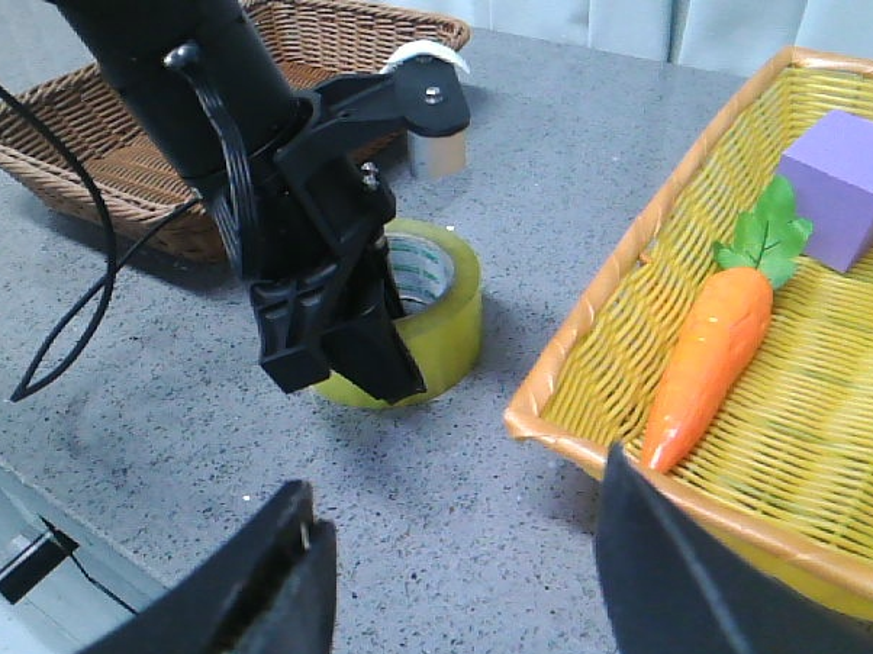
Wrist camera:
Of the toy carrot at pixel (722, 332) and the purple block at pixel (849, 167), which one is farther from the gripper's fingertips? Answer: The purple block.
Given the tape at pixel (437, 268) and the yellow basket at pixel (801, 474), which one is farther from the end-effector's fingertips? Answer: The tape.
